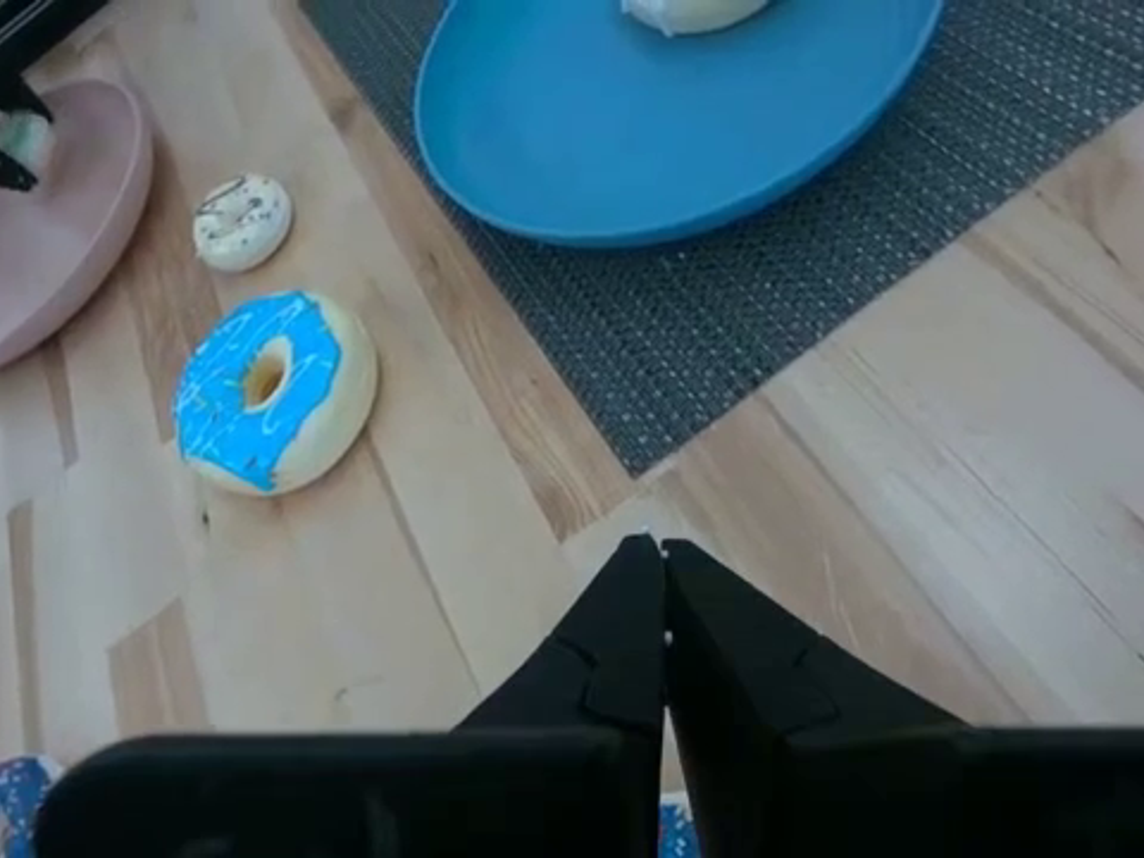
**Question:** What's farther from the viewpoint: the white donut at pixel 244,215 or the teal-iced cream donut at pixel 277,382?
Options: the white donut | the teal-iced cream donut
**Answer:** the white donut

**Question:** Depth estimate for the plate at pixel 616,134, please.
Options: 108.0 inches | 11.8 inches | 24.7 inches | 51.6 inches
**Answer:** 11.8 inches

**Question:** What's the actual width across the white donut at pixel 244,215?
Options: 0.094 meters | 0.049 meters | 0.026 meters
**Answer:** 0.049 meters

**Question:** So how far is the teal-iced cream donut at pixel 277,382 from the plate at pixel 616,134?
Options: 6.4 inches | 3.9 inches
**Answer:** 6.4 inches

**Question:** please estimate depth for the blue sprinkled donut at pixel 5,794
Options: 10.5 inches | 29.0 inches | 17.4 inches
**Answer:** 10.5 inches

